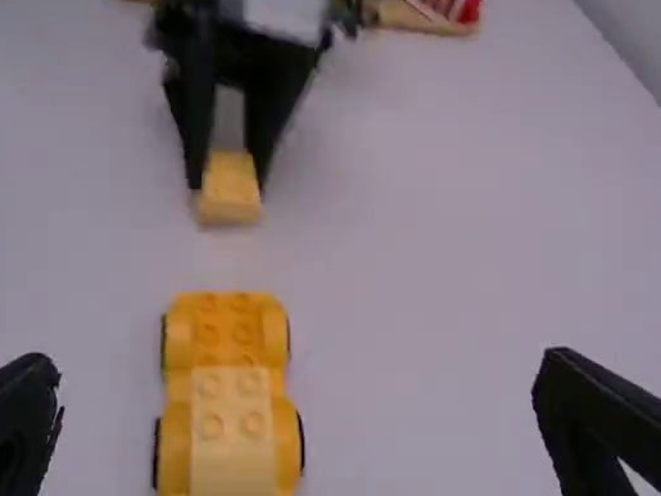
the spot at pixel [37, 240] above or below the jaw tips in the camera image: above
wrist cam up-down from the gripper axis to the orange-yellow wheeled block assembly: down: 0.094 meters
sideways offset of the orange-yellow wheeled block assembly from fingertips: left: 0.026 meters
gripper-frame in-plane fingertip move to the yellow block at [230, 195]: left: 0.038 meters, down: 0.052 meters
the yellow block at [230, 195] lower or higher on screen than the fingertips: higher
